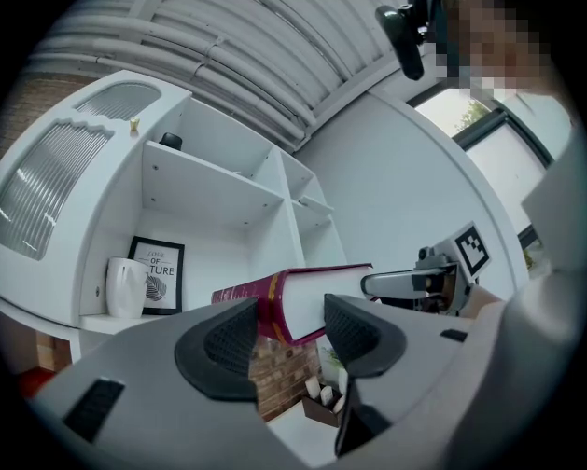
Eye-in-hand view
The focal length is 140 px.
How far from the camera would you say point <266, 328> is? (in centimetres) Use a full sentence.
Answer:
The picture puts point <266, 328> at a depth of 9.2cm.
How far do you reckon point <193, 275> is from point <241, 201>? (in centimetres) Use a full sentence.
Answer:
The distance separating point <193, 275> and point <241, 201> is roughly 26.3cm.
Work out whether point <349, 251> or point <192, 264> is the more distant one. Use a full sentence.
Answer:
Out of point <349, 251> and point <192, 264>, the one further from the camera is point <349, 251>.
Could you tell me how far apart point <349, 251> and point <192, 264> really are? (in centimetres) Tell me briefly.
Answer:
Straight-line distance, point <349, 251> to point <192, 264>: 83.8cm.
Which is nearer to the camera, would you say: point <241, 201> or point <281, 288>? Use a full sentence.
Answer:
Weighing point <241, 201> against point <281, 288> for camera distance, the nearer is point <281, 288>.
